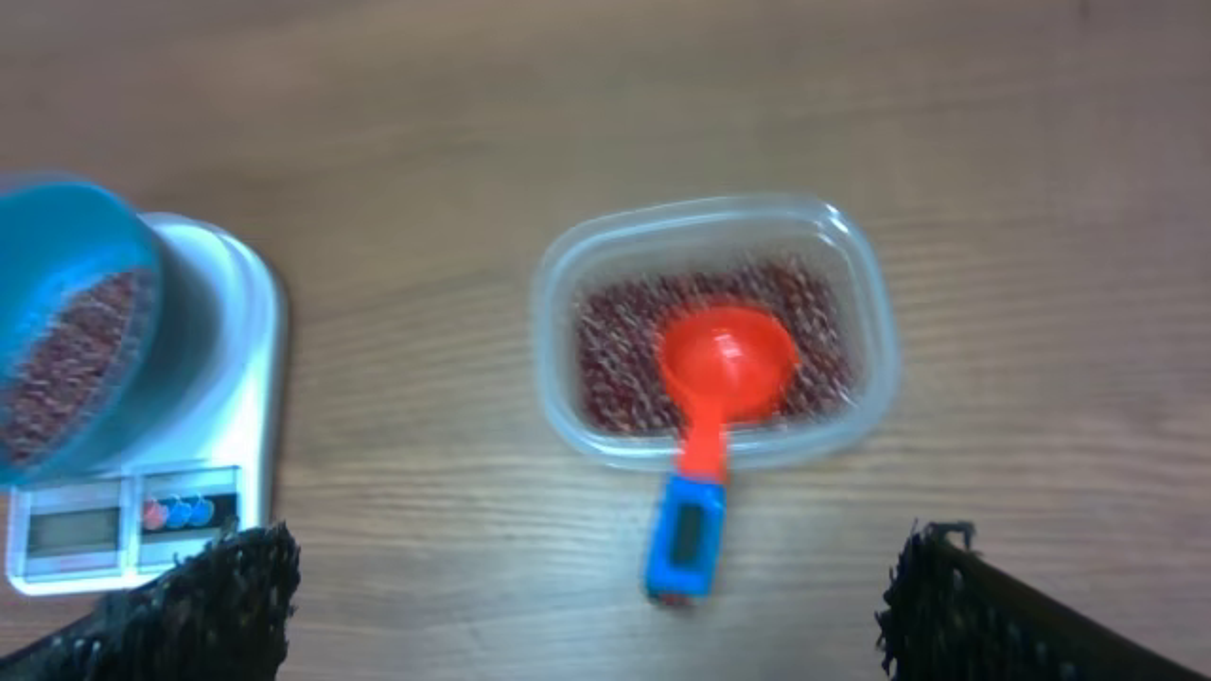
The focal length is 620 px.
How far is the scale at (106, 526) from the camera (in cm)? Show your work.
Actual size ≈ 21.2 cm
Edges: (100, 589), (257, 255)
Apparent size = √((257 − 100)² + (589 − 255)²) = 369 px
Depth = focal length × actual size / apparent size = 620 × 21.2 / 369 = 35.6 cm
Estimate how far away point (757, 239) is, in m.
0.306
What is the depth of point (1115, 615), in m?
0.280
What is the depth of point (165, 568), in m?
0.346
